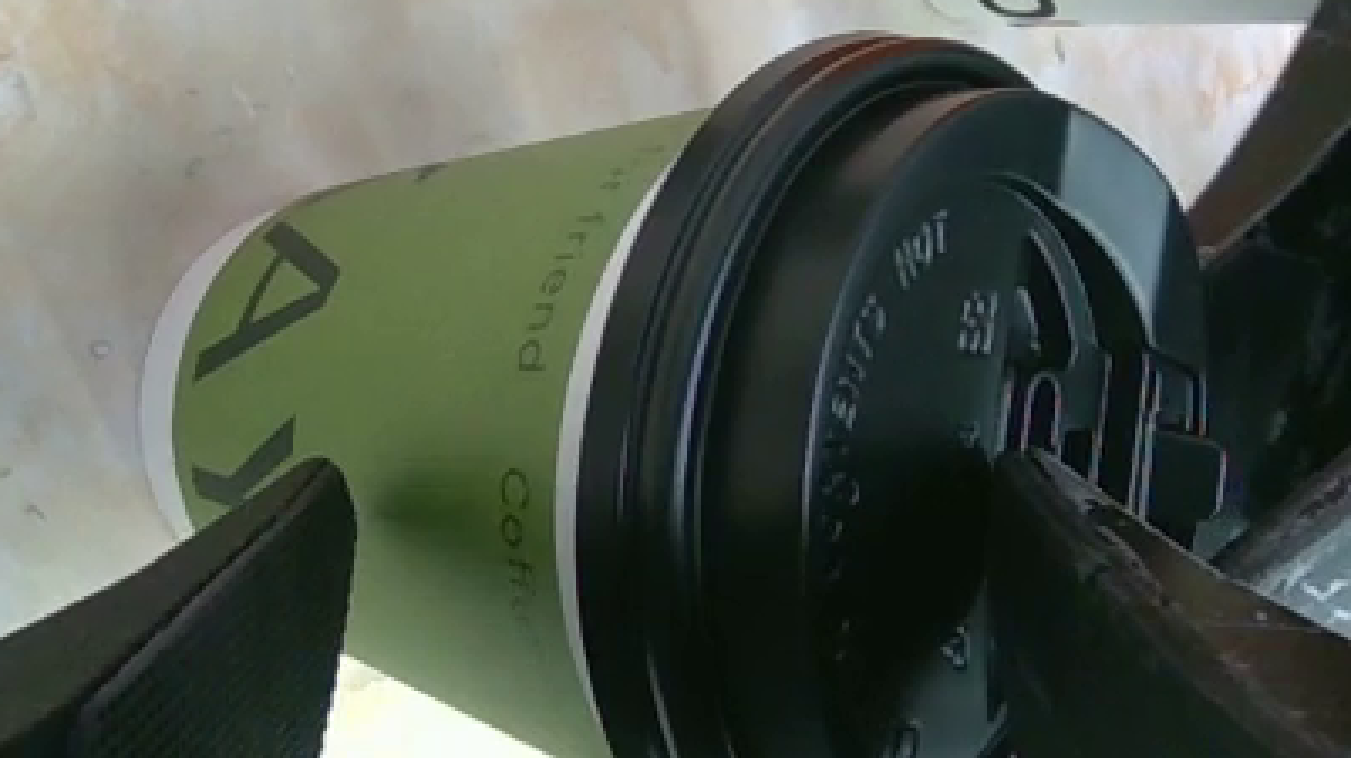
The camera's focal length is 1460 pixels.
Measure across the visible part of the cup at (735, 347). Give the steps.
Real size ≈ 7.8 cm
Edges: (498, 726), (927, 40)
Apparent size = sqrt((927 - 498)^2 + (726 - 40)^2) = 809 px
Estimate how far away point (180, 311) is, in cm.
20.0
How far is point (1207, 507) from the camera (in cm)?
16.7
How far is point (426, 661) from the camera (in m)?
0.149
